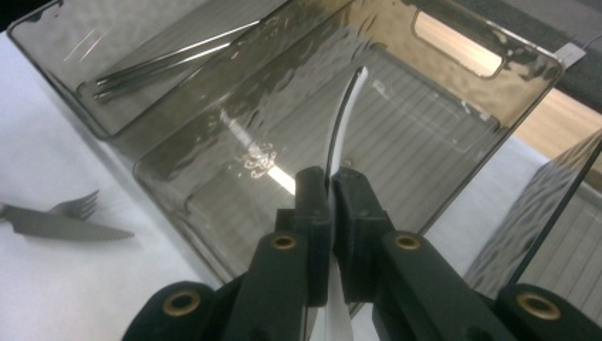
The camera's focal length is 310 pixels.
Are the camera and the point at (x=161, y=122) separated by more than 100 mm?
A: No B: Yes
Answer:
B
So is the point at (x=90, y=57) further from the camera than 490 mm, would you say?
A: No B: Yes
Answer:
A
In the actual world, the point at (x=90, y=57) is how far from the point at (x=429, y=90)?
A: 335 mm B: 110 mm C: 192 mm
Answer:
A
